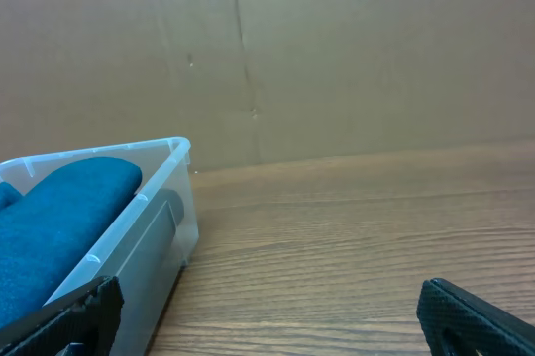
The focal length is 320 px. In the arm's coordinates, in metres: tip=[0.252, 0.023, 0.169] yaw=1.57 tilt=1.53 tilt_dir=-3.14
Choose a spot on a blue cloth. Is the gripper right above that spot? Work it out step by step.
Blue cloth: pixel (20, 251)
Going straight down, the gripper lands: below the image
Offset right in the image ≈ -0.193 m
Offset up in the image ≈ 0.114 m
Image right, in the arm's axes = (cos(yaw), sin(yaw)) = (cos(1.57), sin(1.57)) = (0.001, 1.000)
Image up, in the arm's axes = (-sin(yaw), cos(yaw)) = (-1.000, 0.001)
Move = offset right × image right + offset up × image up = -0.193 × (0.001, 1.000) + 0.114 × (-1.000, 0.001) = (-0.114, -0.193) m
Target = tip + move = (0.252, 0.023) + (-0.114, -0.193) = (0.138, -0.170) m
Distance to move = √((-0.114)² + (-0.193)²) = 0.224 m
Lined up (within 0.02 m)? 0.224 ≥ 0.02, so no
